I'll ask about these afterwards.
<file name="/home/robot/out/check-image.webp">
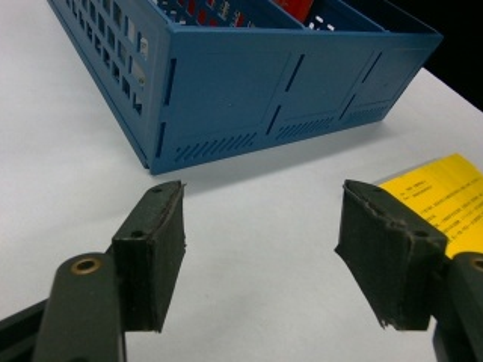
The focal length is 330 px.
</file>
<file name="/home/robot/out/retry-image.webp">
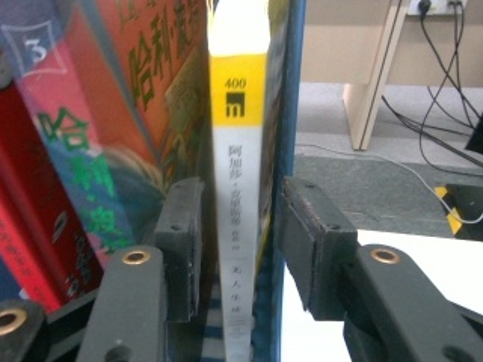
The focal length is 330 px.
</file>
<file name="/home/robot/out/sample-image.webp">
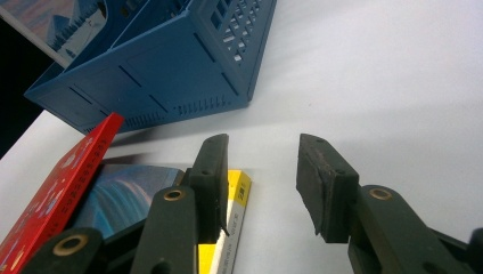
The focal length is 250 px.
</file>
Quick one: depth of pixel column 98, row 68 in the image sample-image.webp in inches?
8.4 inches
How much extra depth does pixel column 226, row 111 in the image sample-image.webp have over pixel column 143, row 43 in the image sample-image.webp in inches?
1.8 inches
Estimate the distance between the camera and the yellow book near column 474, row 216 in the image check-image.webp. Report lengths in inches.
9.2 inches
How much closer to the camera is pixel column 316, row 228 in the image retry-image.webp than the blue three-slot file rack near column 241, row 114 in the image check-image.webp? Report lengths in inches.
4.9 inches
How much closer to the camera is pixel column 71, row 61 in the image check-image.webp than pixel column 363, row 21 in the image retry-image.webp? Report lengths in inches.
39.2 inches
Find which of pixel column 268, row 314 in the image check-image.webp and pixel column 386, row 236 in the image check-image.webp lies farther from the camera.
pixel column 268, row 314 in the image check-image.webp
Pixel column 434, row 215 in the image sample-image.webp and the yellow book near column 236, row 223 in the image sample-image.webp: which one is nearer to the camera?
pixel column 434, row 215 in the image sample-image.webp
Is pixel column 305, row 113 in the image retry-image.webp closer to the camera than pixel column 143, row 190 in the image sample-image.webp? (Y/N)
N
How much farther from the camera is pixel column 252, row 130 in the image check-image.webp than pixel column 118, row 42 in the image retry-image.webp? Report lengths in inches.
5.2 inches
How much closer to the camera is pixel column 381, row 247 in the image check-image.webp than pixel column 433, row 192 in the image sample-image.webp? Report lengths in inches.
1.3 inches
